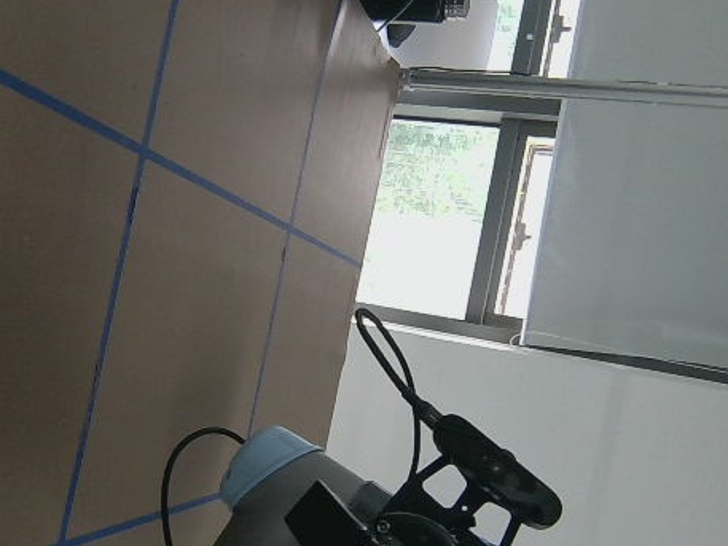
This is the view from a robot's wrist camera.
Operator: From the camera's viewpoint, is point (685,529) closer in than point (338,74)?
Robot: Nope.
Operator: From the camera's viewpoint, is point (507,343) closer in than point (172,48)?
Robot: Nope.
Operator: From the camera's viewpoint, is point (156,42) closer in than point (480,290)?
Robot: Yep.
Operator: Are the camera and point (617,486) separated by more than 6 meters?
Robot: Nope.
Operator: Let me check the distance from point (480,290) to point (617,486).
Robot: 0.85 meters.
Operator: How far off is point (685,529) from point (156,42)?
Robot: 2.34 meters.
